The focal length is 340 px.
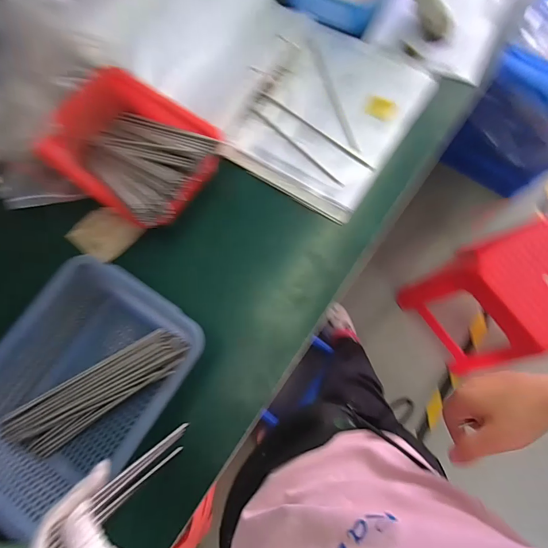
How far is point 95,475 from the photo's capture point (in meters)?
0.293

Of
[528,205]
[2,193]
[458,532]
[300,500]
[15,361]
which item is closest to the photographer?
[458,532]

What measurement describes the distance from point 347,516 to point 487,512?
12.9 centimetres

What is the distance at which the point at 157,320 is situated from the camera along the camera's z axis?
50.4 cm

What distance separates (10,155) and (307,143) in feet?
1.553

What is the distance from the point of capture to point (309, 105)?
0.607 metres

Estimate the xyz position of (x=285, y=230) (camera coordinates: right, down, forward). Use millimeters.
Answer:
(21, -78, 618)

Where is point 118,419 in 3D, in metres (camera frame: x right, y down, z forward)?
(-0.228, 0.212, 0.503)

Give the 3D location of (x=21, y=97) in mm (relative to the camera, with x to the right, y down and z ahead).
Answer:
(-390, -272, 533)

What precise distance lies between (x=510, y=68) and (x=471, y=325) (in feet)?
2.502

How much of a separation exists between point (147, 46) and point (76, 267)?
407 millimetres

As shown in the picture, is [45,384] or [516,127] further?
[516,127]

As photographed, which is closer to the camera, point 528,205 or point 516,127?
point 516,127

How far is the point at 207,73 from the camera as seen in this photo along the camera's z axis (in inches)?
24.22

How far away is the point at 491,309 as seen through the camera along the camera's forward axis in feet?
2.783

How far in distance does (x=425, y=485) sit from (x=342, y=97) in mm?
584

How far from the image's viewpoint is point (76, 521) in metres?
0.265

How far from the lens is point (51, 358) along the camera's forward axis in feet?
1.662

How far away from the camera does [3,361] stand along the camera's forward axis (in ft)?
1.508

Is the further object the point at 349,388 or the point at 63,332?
the point at 349,388

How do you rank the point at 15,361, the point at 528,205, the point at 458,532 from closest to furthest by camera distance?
1. the point at 458,532
2. the point at 15,361
3. the point at 528,205

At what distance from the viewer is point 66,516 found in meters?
0.263

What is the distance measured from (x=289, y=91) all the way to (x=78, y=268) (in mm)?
455
